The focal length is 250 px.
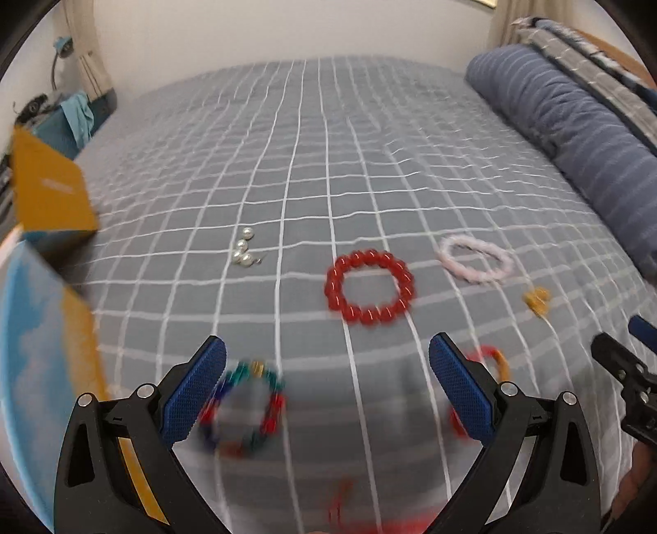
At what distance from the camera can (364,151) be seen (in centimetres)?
35.1

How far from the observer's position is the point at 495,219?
25.6 cm

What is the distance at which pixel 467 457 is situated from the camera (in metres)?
0.115

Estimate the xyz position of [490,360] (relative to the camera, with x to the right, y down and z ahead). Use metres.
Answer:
(0.124, 0.069, 0.154)

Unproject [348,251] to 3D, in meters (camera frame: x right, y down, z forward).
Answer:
(0.019, -0.016, 0.224)

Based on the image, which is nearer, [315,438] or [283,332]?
[315,438]

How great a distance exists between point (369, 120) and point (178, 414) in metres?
0.528

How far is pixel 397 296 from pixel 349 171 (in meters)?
0.192

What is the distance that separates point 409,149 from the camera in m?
0.363

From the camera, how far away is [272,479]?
0.113m

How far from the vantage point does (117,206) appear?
0.297 m

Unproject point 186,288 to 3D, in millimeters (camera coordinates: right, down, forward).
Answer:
(-124, 16, 198)

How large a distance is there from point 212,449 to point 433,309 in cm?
19.1

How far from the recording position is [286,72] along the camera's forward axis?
0.635m

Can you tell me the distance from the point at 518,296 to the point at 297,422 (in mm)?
217

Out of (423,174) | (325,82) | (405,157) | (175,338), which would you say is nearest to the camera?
(175,338)

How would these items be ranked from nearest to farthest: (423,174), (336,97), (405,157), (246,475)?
(246,475)
(423,174)
(405,157)
(336,97)

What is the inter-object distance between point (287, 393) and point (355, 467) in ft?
0.218

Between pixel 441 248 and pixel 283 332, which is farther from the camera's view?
pixel 441 248

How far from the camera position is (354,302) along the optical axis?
0.625 feet

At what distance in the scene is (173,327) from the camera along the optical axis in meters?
0.175

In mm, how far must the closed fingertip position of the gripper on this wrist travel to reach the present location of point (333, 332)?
46

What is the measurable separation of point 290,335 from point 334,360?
0.119ft

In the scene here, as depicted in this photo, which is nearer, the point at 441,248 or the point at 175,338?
the point at 175,338

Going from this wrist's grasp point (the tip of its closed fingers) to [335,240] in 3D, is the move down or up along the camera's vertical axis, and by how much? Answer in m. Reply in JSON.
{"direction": "up", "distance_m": 0.062}

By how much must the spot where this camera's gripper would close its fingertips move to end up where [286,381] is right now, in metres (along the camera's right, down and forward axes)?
(-0.026, 0.038, 0.023)

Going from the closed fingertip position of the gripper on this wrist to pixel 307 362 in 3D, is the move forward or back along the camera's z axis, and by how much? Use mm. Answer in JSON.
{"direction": "forward", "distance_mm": 31}
